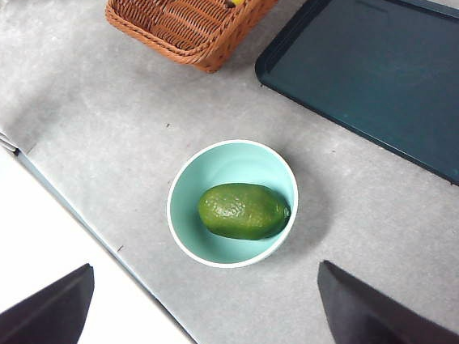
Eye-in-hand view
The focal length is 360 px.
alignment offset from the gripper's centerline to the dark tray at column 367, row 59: right: 16.8 cm and up: 5.7 cm
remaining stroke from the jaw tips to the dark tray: 30.0 cm
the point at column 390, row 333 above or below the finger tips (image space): below
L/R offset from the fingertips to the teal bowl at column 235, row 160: right: 2.8 cm
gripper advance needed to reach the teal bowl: 24.0 cm
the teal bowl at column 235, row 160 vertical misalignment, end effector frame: down: 3.5 cm
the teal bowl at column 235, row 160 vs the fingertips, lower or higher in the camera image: higher
